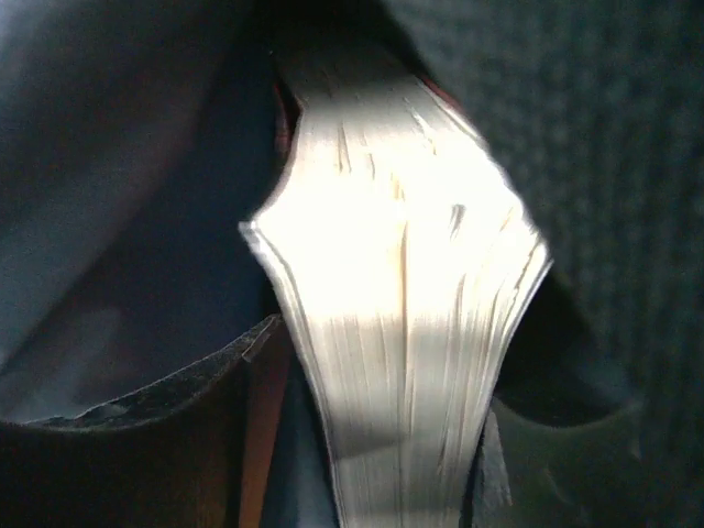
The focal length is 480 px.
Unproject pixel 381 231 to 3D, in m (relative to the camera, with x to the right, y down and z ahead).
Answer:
(0.006, -0.006, 0.094)

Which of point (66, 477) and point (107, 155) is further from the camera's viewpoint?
point (107, 155)

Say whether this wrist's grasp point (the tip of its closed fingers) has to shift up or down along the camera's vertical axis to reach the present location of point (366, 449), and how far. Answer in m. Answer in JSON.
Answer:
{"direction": "down", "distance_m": 0.018}

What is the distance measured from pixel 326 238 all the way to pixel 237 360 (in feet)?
0.11

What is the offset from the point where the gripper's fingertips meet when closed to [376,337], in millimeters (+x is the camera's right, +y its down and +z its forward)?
(2, -5, -56)

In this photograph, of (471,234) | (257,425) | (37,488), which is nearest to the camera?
(37,488)

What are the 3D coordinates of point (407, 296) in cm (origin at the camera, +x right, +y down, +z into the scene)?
(1.1, 0.6, 9.2)

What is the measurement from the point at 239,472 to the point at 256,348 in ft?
0.09

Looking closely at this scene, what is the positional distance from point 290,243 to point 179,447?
1.70 inches

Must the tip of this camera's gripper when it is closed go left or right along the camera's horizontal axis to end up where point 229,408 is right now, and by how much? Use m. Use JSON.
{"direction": "left", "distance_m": 0.026}

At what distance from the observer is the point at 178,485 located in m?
0.07

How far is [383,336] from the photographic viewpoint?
9.3cm

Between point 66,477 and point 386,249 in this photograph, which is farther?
point 386,249

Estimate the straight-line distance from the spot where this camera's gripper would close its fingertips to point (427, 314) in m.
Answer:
0.06

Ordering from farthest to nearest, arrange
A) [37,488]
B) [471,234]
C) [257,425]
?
1. [257,425]
2. [471,234]
3. [37,488]

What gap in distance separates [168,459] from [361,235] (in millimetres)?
51

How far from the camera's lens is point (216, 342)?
0.14 meters

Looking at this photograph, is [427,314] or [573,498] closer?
[573,498]

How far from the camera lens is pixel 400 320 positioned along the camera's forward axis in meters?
0.09

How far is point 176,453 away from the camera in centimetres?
6.8

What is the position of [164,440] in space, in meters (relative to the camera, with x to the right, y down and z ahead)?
(-0.025, 0.024, 0.065)

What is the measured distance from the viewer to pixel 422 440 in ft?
0.31

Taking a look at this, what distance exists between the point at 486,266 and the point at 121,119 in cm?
8.0

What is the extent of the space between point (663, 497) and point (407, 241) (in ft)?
0.21

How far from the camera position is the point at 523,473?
59 millimetres

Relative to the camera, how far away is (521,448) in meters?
0.06

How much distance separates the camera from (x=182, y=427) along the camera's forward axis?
0.07 metres
